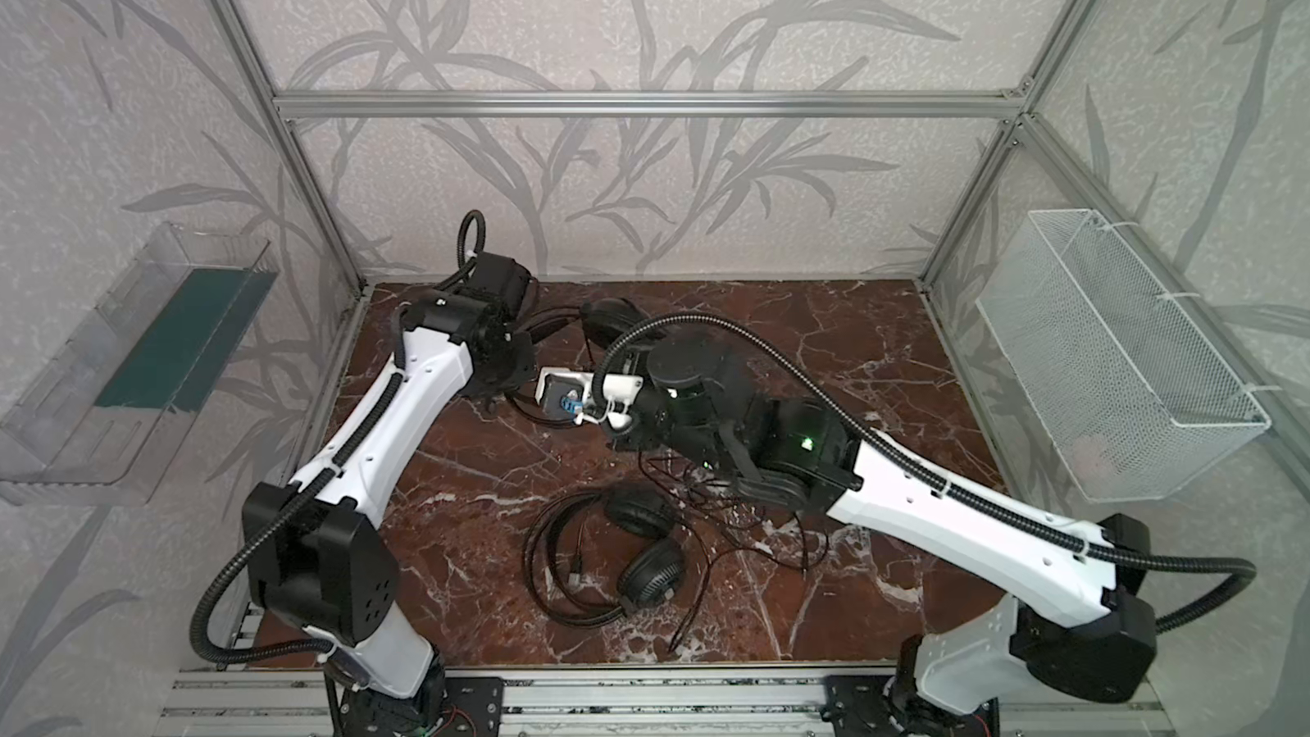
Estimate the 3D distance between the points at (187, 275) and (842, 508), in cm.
84.1
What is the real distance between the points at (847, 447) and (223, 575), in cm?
44.5
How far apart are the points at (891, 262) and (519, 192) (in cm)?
77.7
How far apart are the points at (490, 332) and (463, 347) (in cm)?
4.4
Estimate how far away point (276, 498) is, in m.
0.443
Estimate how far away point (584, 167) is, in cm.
108.4
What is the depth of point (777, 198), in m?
1.138
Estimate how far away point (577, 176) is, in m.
1.101
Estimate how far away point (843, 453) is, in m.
0.460
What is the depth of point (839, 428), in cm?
45.9
